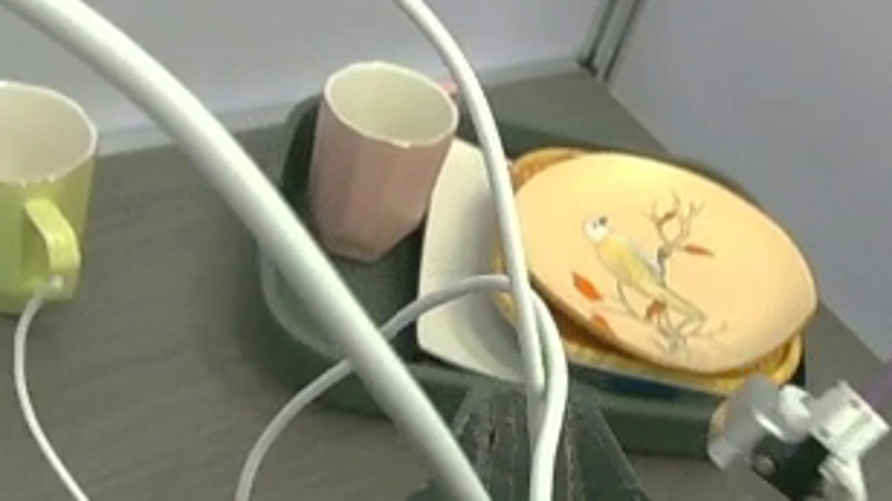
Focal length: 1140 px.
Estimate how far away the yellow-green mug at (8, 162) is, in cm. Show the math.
Physical size ≈ 12.3 cm
Edge pixels: (8, 82), (8, 311)
Apparent size = 311 − 82 = 229 px
Distance from the camera = focal length × physical size / apparent size = 1140 × 12.3 / 229 = 61.2 cm
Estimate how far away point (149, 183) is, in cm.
74.6
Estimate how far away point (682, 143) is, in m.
1.021
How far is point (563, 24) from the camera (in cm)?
101.8
